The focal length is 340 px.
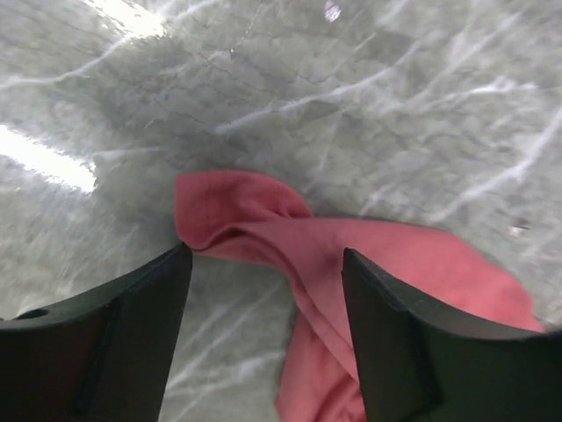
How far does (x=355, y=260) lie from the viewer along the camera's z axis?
0.413ft

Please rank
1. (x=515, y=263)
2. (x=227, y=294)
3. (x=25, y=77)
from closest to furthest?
(x=25, y=77)
(x=227, y=294)
(x=515, y=263)

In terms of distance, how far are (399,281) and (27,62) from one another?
0.140m

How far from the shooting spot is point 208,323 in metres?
0.173

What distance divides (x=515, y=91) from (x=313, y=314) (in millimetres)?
156

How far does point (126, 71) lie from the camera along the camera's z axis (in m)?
0.123

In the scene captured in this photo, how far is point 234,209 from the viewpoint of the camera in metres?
0.147

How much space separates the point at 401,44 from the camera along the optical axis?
0.149m

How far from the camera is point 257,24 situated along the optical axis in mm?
130

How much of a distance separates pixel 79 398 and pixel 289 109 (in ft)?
0.395

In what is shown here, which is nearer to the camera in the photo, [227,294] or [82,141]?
[82,141]

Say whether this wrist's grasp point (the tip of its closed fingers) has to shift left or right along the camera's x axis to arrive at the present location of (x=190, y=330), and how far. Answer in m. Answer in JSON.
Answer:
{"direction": "left", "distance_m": 0.039}

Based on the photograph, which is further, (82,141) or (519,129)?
(519,129)

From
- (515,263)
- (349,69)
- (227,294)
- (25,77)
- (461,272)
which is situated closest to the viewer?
(25,77)

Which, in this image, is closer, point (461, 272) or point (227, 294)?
point (227, 294)

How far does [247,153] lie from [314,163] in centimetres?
3.2

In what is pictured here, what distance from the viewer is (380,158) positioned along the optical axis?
168 mm

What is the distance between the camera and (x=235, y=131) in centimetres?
14.2

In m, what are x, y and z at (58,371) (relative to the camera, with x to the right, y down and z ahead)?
(-0.041, 0.029, 0.062)

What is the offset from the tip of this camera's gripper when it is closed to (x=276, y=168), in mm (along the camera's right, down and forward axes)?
(4, -38, 4)

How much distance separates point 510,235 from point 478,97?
0.098 meters

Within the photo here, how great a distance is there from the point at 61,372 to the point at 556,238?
0.285 meters

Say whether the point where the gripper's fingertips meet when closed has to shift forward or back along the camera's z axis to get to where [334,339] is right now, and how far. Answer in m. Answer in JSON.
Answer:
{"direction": "forward", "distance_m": 0.035}

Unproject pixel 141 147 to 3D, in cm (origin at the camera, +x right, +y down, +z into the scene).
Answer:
(-5.4, -2.6, 13.4)

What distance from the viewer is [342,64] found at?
145mm

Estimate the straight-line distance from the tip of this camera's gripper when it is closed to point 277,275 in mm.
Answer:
30

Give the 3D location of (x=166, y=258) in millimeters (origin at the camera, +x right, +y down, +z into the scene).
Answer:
(-42, 16, 126)
